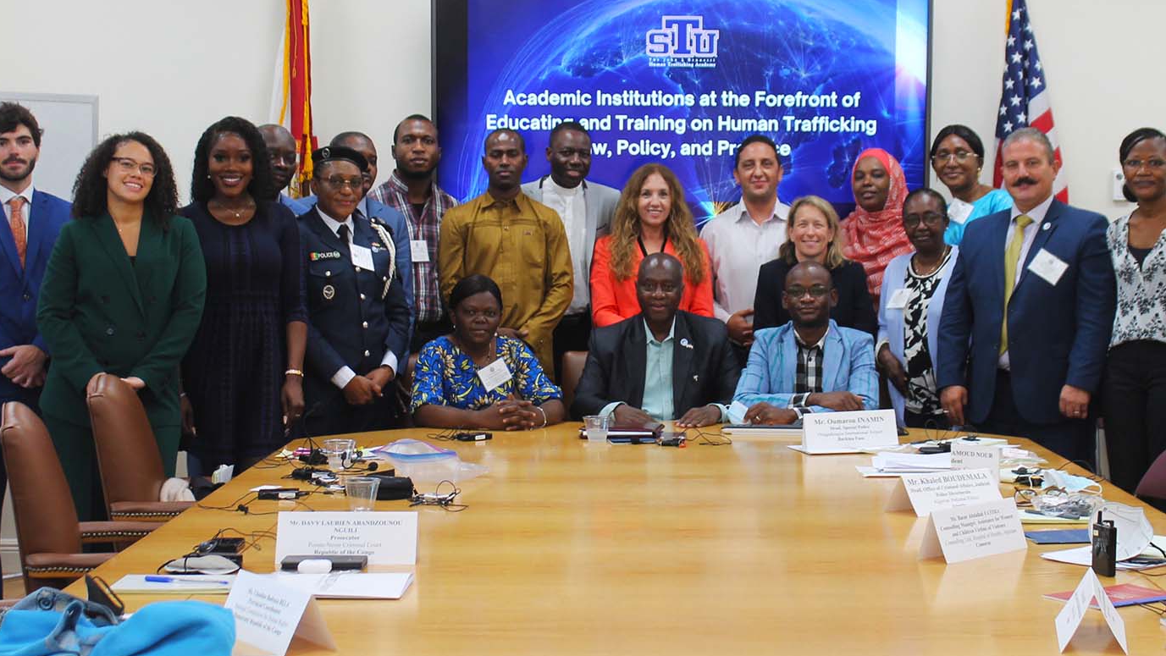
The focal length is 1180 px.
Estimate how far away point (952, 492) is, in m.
2.871
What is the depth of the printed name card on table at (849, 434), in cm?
380.7
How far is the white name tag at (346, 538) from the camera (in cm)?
236.9
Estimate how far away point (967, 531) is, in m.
2.486
